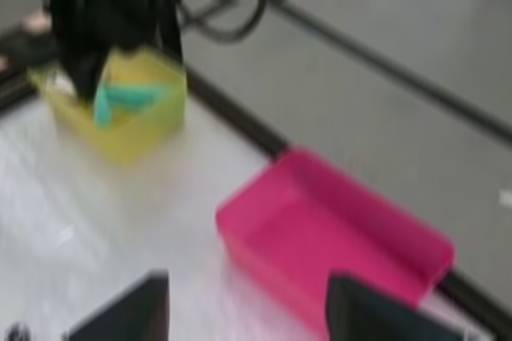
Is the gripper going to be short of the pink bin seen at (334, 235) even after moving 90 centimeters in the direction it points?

no

